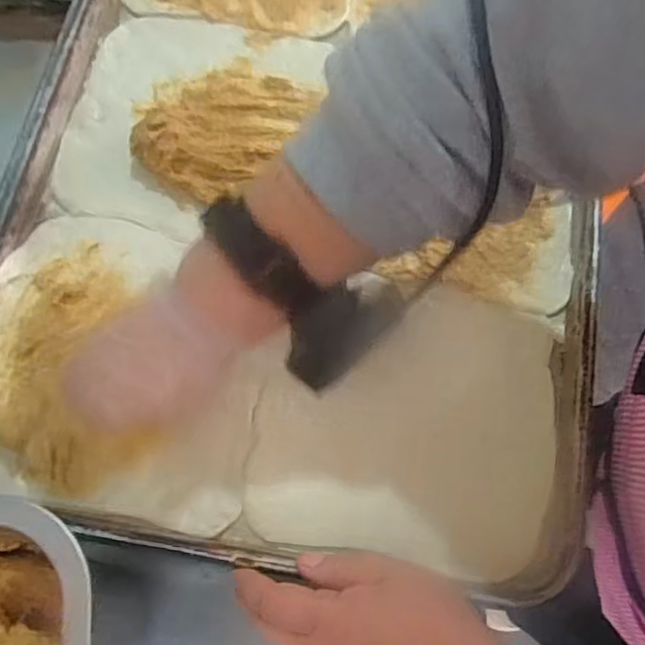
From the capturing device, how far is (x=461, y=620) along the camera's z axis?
30.7 cm

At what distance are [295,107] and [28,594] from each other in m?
0.375

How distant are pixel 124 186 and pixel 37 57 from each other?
186 millimetres

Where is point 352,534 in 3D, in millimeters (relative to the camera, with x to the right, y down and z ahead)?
(19, 132, 375)

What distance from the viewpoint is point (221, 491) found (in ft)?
1.264

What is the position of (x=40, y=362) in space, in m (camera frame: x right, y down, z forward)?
(-0.182, 0.029, 0.423)

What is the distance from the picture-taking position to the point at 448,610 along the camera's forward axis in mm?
310

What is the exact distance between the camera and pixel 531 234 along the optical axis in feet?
1.483

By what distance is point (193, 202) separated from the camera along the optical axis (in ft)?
1.541

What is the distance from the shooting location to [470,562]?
36.2 cm

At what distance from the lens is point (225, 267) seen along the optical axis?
1.059 feet

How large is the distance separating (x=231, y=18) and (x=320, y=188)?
1.031ft

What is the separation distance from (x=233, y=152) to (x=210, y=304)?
0.192 m

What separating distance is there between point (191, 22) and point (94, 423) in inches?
13.90

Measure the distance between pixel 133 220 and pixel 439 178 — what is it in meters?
0.260

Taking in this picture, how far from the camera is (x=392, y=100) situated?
0.274m

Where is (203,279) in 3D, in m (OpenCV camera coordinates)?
(-0.060, -0.019, 0.334)

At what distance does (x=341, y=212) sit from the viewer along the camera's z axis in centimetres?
29.9
